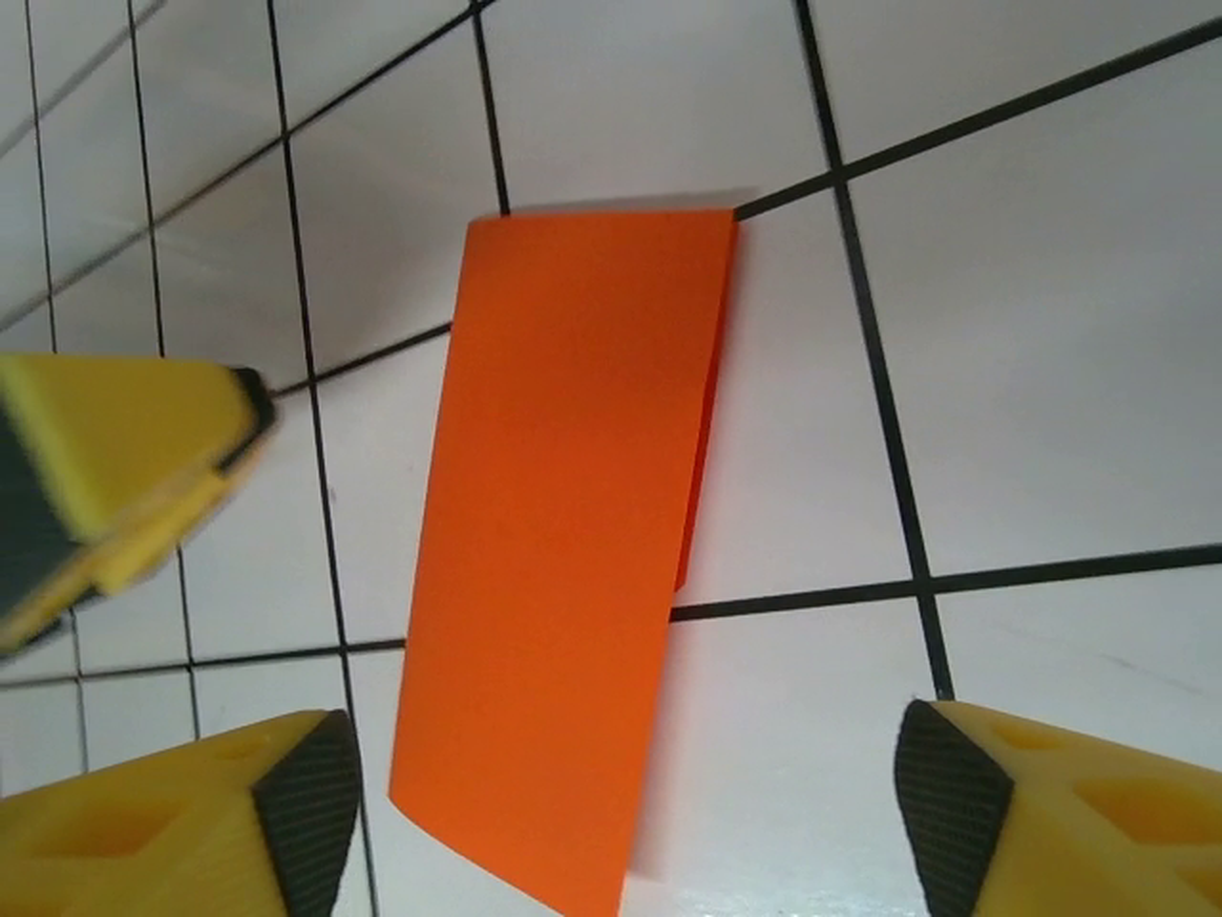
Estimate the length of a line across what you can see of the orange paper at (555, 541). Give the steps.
True size ≈ 20.2 cm
Edge pixels: (505, 879), (604, 214)
Size in pixels = √((604 − 505)² + (879 − 214)²) = 672 px
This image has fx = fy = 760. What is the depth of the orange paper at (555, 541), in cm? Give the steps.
Depth = focal length × true size / size in pixels = 760 × 20.2 / 672 = 22.8 cm
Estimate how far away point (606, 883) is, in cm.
21.2
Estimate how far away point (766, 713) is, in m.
0.190
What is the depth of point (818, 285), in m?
0.185
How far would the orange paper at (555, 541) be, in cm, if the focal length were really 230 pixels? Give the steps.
Depth = focal length × true size / size in pixels = 230 × 20.2 / 672 = 6.9 cm
